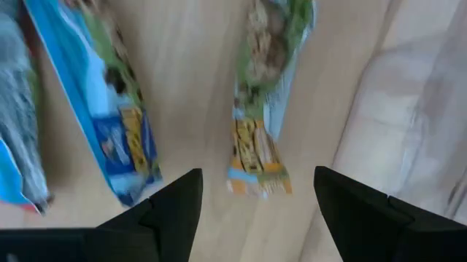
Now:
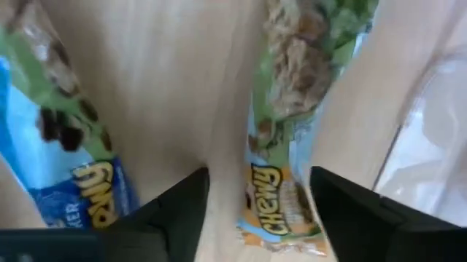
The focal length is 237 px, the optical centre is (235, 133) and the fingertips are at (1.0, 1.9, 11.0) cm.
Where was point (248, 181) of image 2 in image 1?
[234, 133]
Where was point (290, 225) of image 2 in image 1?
[262, 163]
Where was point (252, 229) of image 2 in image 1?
[237, 174]
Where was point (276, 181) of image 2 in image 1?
[251, 128]
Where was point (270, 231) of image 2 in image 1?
[249, 170]
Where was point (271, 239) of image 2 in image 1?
[251, 180]
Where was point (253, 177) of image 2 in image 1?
[237, 128]
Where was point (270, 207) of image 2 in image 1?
[248, 149]
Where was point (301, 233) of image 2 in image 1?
[272, 172]
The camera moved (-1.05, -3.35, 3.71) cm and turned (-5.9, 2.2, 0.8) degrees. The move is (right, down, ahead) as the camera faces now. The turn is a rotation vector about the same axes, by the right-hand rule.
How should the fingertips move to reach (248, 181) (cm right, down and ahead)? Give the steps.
Same point in image 1: (234, 133)
Lens distortion: small
With the camera's turn undone = (234, 133) rotated by (5.9, -2.2, -0.8) degrees = (225, 109)
Shift in y = 109 - 181 = -72 px
Pixels from centre = 109 - 133 = -24 px
Depth = (focal length * move down - pixels from centre * move ahead) / shift = (237 * (-3.35) - (-24) * 3.71) / (-72) = (-793.95 - (-89.04)) / (-72) = -704.91 / (-72) = 9.8 cm
Right of the camera = (x - centre x) * depth / focal length = (248 - 235) * 9.8 / 237 = 0.5 cm
Down from the camera = (y - centre y) * depth / focal length = (181 - 133) * 9.8 / 237 = 2.0 cm
Offset = (right, down, depth) - fingertips = (0.5, 2.0, 9.8) - (1.0, 1.9, 11.0) = (-0.5, 0.1, -1.2) cm
Between the fingers? yes
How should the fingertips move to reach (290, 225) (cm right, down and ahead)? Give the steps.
Same point in image 1: (262, 163)
Lens distortion: small
With the camera's turn undone = (262, 163) rotated by (5.9, -2.2, -0.8) degrees = (253, 138)
Shift in y = 138 - 225 = -87 px
Pixels from centre = 138 - 133 = 5 px
Depth = (focal length * move down - pixels from centre * move ahead) / shift = (237 * (-3.35) - 5 * 3.71) / (-87) = (-793.95 - 18.55) / (-87) = -812.5 / (-87) = 9.3 cm
Right of the camera = (x - centre x) * depth / focal length = (290 - 235) * 9.3 / 237 = 2.2 cm
Down from the camera = (y - centre y) * depth / focal length = (225 - 133) * 9.3 / 237 = 3.6 cm
Offset = (right, down, depth) - fingertips = (2.2, 3.6, 9.3) - (1.0, 1.9, 11.0) = (1.2, 1.7, -1.7) cm
Between the fingers? maybe
